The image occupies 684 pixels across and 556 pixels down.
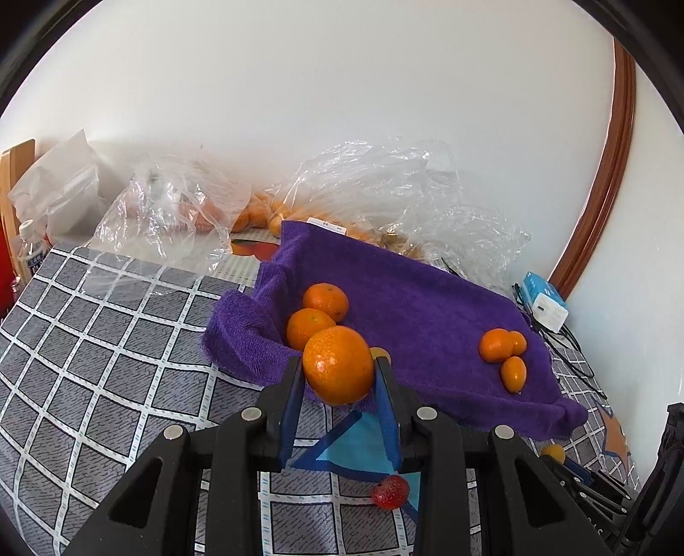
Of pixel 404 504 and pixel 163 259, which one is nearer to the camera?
pixel 404 504

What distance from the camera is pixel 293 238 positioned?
0.295m

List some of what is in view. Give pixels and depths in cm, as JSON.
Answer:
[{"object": "tangerine", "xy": [338, 366], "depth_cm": 10.3}]

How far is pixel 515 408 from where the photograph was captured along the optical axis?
0.576ft

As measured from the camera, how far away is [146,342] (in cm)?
16.2

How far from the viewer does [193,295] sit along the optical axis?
213mm

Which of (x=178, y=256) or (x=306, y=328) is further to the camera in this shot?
(x=178, y=256)

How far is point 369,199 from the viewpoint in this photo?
38.6 cm

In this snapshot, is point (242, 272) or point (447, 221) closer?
point (242, 272)

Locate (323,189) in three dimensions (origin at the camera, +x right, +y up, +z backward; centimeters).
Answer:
(-2.2, 15.9, -36.7)

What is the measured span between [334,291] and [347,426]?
0.115 metres

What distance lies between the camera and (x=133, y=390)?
130 mm

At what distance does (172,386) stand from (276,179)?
14.30 inches

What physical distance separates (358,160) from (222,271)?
244 mm

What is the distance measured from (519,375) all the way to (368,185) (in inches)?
13.06

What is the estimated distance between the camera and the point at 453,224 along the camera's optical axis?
1.289ft

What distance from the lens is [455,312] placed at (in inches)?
13.01

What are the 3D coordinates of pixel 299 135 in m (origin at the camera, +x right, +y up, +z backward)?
(-0.063, 0.261, -0.365)
